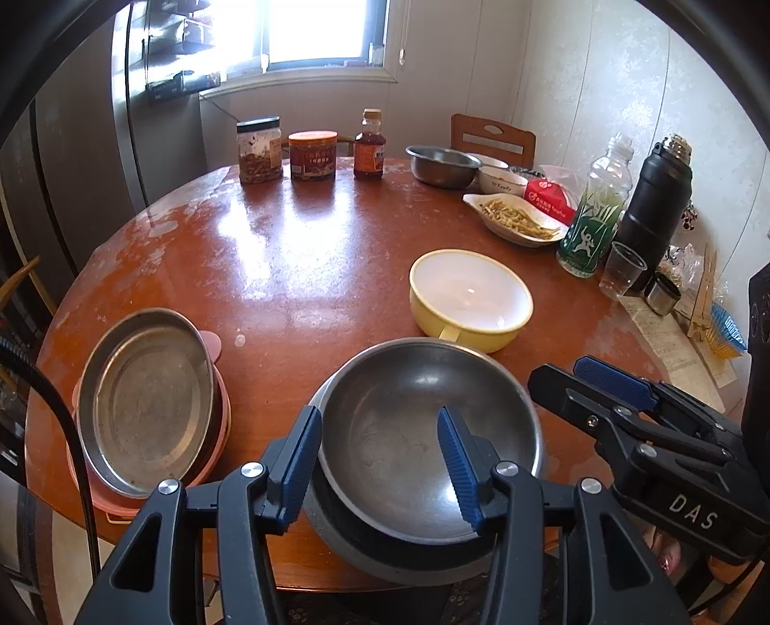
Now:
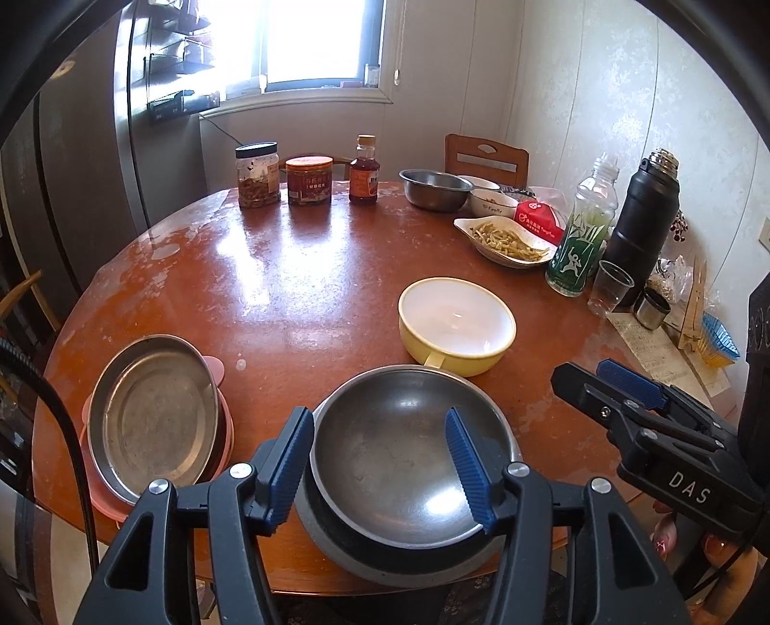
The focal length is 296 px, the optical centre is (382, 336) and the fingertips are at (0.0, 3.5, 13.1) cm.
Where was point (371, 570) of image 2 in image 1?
[381, 567]
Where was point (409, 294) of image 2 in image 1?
[419, 266]
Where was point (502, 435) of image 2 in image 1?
[523, 416]
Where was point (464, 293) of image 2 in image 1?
[477, 266]
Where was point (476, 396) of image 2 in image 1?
[496, 372]
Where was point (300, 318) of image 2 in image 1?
[303, 292]
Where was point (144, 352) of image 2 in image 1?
[136, 329]
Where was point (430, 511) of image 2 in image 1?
[445, 500]
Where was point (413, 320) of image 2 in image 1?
[425, 292]
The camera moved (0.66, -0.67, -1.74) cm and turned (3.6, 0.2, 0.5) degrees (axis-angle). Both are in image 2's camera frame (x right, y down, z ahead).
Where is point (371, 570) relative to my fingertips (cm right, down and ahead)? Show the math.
Same point in image 1: (381, 567)
Lens distortion: too large to triangulate
Estimated depth ≈ 11.7 cm
Right of the camera ≈ -0.6 cm
Down from the camera ≈ 12.1 cm
Offset = (right, down, depth) - fingertips = (-0.6, 12.1, 11.7) - (0.0, 3.5, 13.1) = (-0.6, 8.6, -1.4) cm
Is that point where the fingertips would close? no
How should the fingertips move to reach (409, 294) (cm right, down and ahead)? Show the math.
Same point in image 1: (419, 266)
Lens distortion: small
Without the rotation = (419, 266) rotated by (-3.6, -0.2, -0.5) degrees = (417, 285)
Shift in y = 285 - 294 = -9 px, too small to triangulate
Estimated depth ≈ 28.4 cm
Right of the camera = (x - centre x) * depth / focal length = (409 - 382) * 28.4 / 296 = 2.6 cm
Down from the camera = (y - centre y) * depth / focal length = (294 - 336) * 28.4 / 296 = -4.0 cm
Offset = (right, down, depth) - fingertips = (2.6, -4.0, 28.4) - (0.0, 3.5, 13.1) = (2.6, -7.5, 15.3) cm
Is that point where the fingertips would close? no
